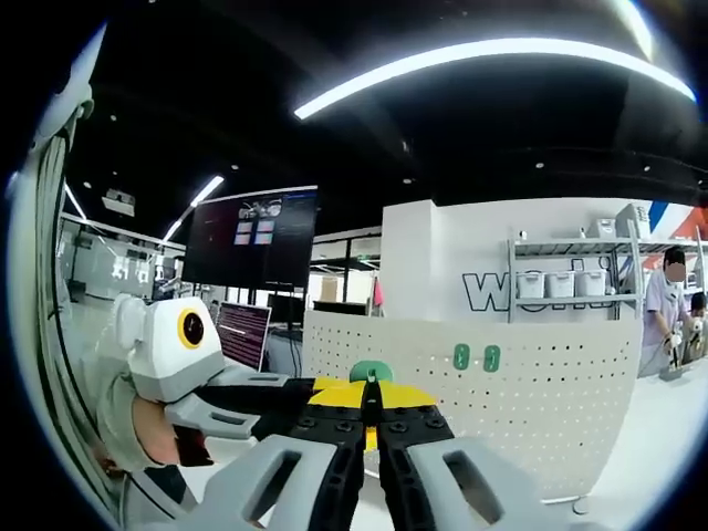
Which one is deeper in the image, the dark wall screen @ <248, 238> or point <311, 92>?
Point <311, 92>, it's more distant.
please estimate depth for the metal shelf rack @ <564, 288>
Somewhere near 5.3 feet.
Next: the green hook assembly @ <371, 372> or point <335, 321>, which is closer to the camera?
The green hook assembly @ <371, 372>, by the look of it.
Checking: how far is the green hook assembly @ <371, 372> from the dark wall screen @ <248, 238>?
Somewhere around 2.5 feet.
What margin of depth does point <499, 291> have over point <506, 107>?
by 3.2 feet
